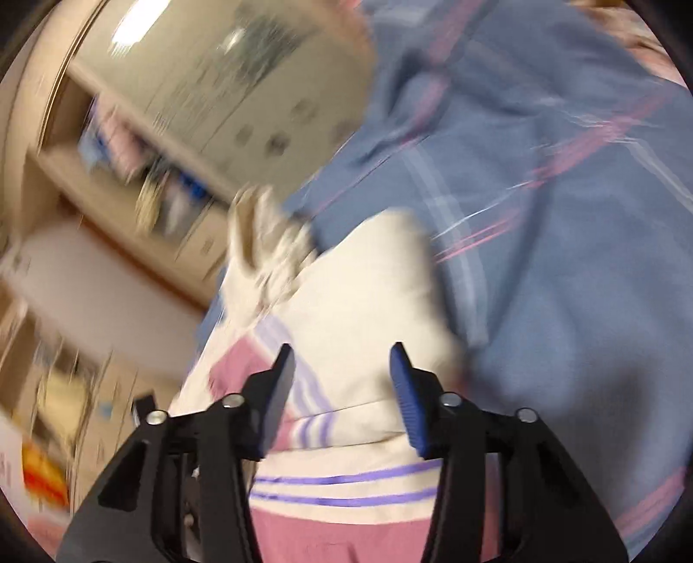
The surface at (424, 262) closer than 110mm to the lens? No.
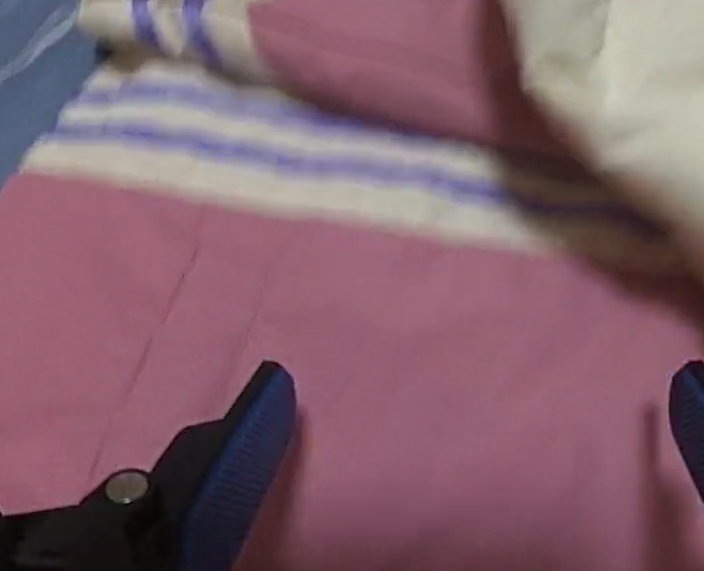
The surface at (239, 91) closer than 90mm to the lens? No.
